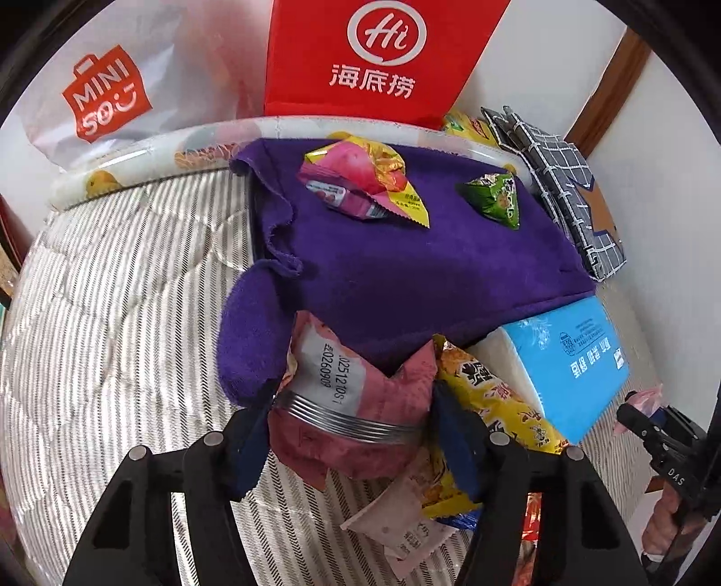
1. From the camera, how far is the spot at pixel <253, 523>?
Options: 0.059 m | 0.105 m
0.105 m
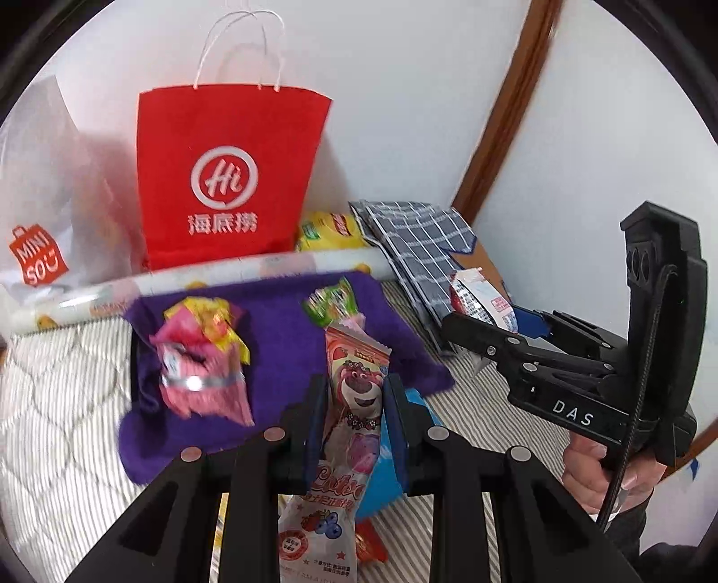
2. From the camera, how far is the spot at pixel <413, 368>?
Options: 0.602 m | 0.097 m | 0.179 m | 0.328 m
0.328 m
